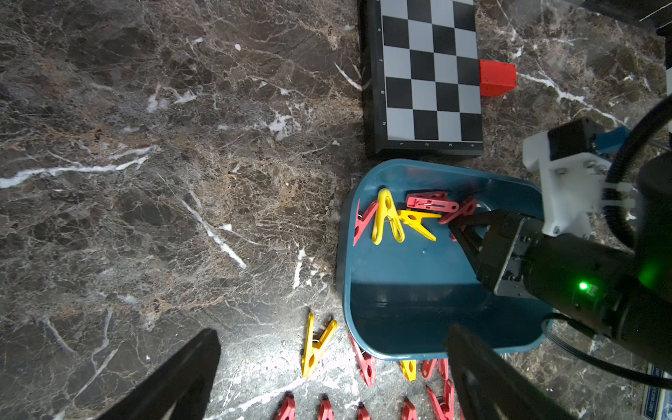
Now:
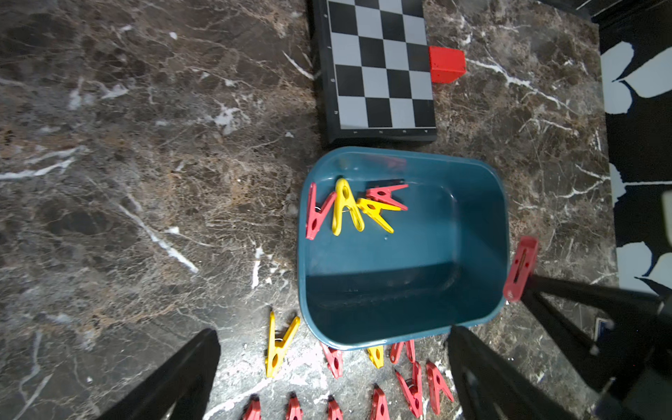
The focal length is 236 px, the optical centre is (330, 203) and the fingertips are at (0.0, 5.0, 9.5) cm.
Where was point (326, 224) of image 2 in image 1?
[366, 232]
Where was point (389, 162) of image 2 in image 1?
[434, 176]
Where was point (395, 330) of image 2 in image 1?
[430, 346]
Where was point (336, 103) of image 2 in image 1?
[385, 114]
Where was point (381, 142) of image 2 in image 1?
[426, 155]
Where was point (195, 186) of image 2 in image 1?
[248, 187]
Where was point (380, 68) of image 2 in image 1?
[430, 81]
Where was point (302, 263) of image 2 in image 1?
[348, 267]
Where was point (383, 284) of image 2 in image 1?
[419, 298]
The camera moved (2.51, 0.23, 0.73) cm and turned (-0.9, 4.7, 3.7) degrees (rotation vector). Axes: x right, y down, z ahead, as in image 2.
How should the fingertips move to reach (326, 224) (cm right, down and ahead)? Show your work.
Same point in image 1: (366, 232)
Lens distortion: small
Without the rotation = (366, 232) rotated by (0.9, -4.7, -3.7) degrees = (348, 226)
Disparity in x = 348 - 326 = 22 px
Pixels from centre = 348 - 330 = 18 px
Depth = (focal length · move right - pixels from centre · move ahead) / disparity = (236 · 2.51 - 18 · 0.73) / 22 = (592.36 - 13.14) / 22 = 579.22 / 22 = 26.3 cm
Right of the camera ≈ -0.5 cm
Down from the camera ≈ 2.2 cm
From the fingertips = (right, down, depth) - fingertips = (-0.5, 2.2, 26.3) - (0.0, 5.0, 9.5) = (-0.5, -2.8, 16.8) cm
Between the fingers? no
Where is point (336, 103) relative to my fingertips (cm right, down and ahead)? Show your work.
Same point in image 1: (385, 114)
Lens distortion: small
Without the rotation = (385, 114) rotated by (0.9, -4.7, -3.7) degrees = (359, 108)
Disparity in x = 359 - 336 = 23 px
Pixels from centre = 359 - 330 = 29 px
Depth = (focal length · move right - pixels from centre · move ahead) / disparity = (236 · 2.51 - 29 · 0.73) / 23 = (592.36 - 21.17) / 23 = 571.19 / 23 = 24.8 cm
Right of the camera ≈ 0.7 cm
Down from the camera ≈ -9.9 cm
From the fingertips = (right, down, depth) - fingertips = (0.7, -9.9, 24.8) - (0.0, 5.0, 9.5) = (0.7, -14.9, 15.3) cm
Between the fingers? no
